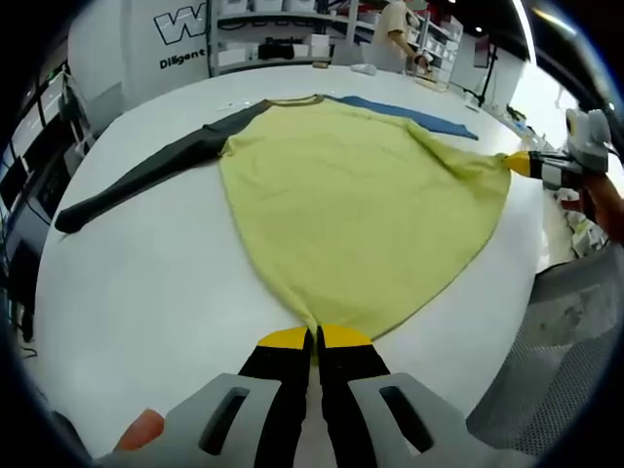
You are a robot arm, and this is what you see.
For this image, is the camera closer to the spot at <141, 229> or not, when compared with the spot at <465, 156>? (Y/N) Y
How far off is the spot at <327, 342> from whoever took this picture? 85mm
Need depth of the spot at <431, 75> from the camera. 2510mm
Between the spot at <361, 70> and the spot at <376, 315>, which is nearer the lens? the spot at <376, 315>
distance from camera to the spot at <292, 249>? 153mm
